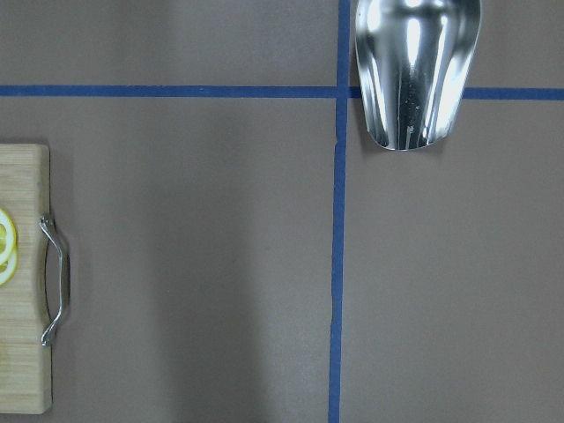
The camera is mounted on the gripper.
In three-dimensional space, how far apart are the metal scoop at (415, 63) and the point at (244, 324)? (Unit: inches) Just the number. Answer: 10.4
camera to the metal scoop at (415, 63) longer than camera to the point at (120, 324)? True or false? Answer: false
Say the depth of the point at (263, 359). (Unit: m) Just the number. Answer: 0.369
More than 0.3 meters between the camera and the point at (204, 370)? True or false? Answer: true
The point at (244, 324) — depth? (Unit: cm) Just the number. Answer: 36.8
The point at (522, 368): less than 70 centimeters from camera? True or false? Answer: true
